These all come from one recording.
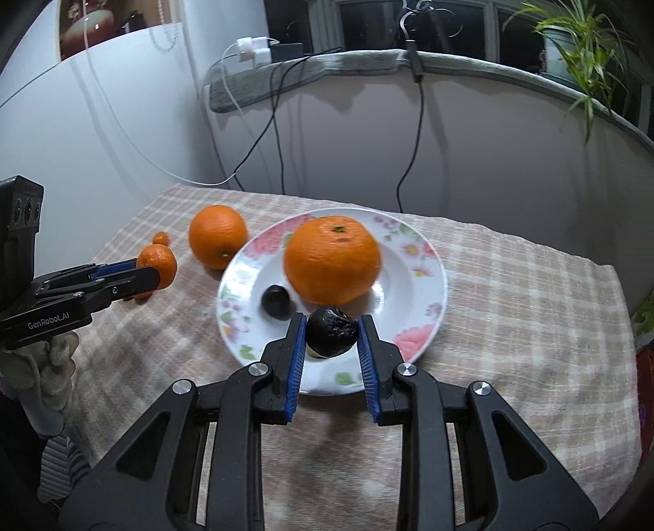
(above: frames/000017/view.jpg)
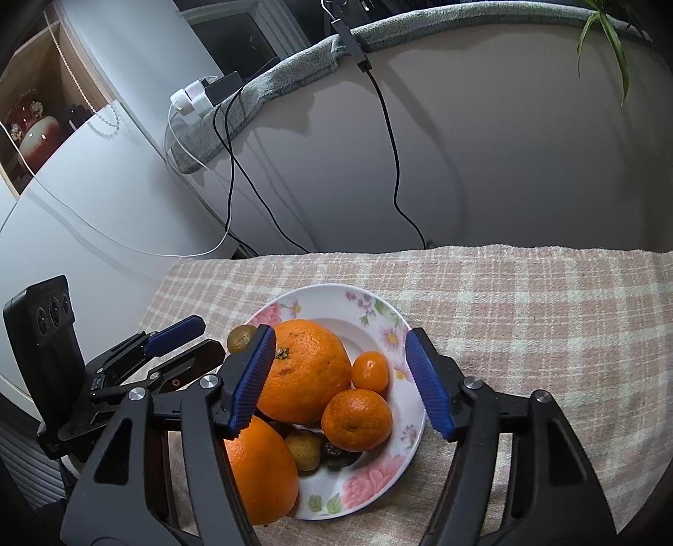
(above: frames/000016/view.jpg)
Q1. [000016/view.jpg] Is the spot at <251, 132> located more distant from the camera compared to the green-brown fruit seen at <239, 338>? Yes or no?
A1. Yes.

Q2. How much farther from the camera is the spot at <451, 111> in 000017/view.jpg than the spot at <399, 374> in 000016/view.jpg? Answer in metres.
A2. 0.151 m.

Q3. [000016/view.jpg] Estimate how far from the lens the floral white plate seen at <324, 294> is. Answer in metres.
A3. 0.206 m.

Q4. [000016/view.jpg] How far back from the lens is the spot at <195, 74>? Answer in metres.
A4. 0.466 m.

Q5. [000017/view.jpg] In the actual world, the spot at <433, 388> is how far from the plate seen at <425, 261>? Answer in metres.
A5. 0.138 m.

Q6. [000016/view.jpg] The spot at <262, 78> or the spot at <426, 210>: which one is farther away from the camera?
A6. The spot at <426, 210>.

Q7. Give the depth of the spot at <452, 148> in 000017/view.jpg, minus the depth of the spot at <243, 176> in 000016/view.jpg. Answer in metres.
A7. -0.106 m.

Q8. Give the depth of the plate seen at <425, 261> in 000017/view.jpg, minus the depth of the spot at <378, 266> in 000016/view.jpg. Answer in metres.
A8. -0.047 m.

